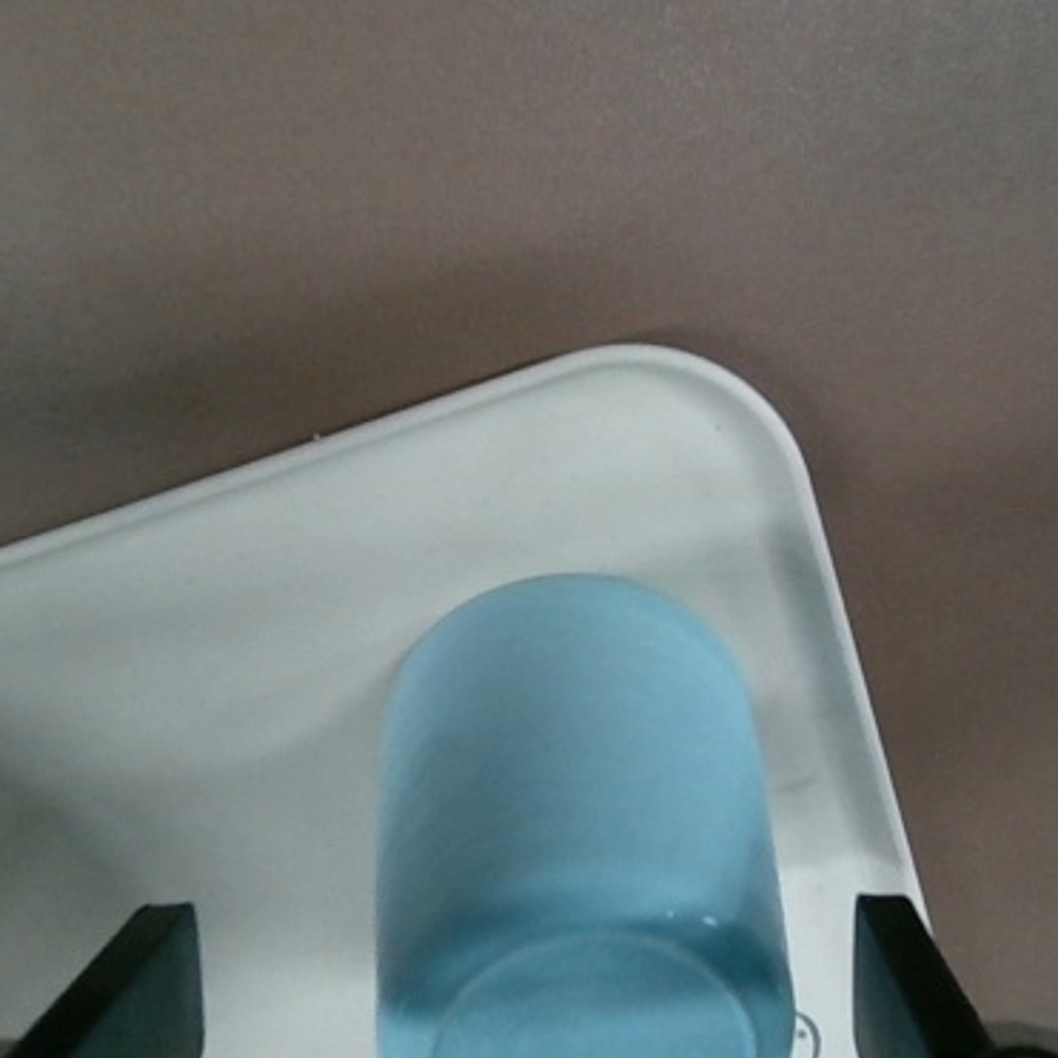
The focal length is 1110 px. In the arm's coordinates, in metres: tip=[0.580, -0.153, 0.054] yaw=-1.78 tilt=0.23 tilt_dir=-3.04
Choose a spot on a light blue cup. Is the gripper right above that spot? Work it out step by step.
Light blue cup: at (583, 962)
Going straight down, the gripper lands at: (532, 920)
Error right in the image ≈ 0.006 m
Error up in the image ≈ 0.014 m (measured in the arm's xy plane; from this camera angle, the point appears below the landing spot)
Image right, in the arm's axes = (cos(yaw), sin(yaw)) = (cos(-1.78), sin(-1.78)) = (-0.208, -0.978)
Image up, in the arm's axes = (-sin(yaw), cos(yaw)) = (0.978, -0.208)
Move = error right × image right + error up × image up = 0.006 × (-0.208, -0.978) + 0.014 × (0.978, -0.208) = (0.012, -0.009) m
Goal = tip + move = (0.580, -0.153) + (0.012, -0.009) = (0.592, -0.162) m
Distance to move = √(0.012² + (-0.009)²) = 0.015 m
Lined up (within 0.02 m)? 0.015 < 0.02, so yes
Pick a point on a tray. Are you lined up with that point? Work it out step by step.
Tray: at (64, 731)
Going straight down, the gripper lands at: (532, 920)
Error right in the image ≈ -0.091 m
Error up in the image ≈ 0.003 m
Image right, in the arm's axes = (cos(yaw), sin(yaw)) = (cos(-1.78), sin(-1.78)) = (-0.208, -0.978)
Image up, in the arm's axes = (-sin(yaw), cos(yaw)) = (0.978, -0.208)
Move = error right × image right + error up × image up = -0.091 × (-0.208, -0.978) + 0.003 × (0.978, -0.208) = (0.022, 0.088) m
Goal = tip + move = (0.580, -0.153) + (0.022, 0.088) = (0.602, -0.065) m
Distance to move = √(0.022² + 0.088²) = 0.091 m
Lined up (within 0.02 m)? 0.091 ≥ 0.02, so no
